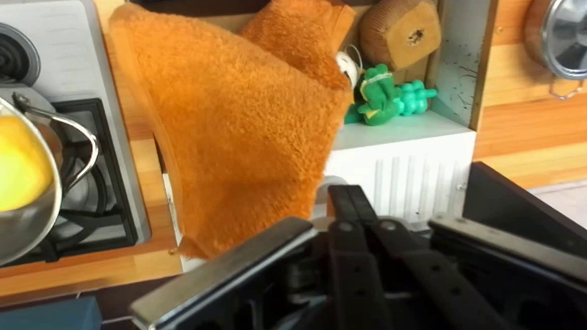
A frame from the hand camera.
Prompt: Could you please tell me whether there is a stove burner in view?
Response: Yes, there is.

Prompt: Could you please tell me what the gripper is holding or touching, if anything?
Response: It seems to be touching or holding the orange cloth.

Prompt: camera to the white ribbed drainboard near (401, 182) distance pls
Use millimeters.
Response: 395

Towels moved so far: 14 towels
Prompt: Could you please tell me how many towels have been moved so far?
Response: 14 towels

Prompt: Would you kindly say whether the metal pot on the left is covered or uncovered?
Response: The pot is uncovered, with something yellow visible inside it.

Prompt: How far is the surface at (488, 112) from where the picture was taken in millimeters?
Response: 383

Prompt: What's the z-distance of the surface at (330, 5) from the camera in millimeters?
Response: 356

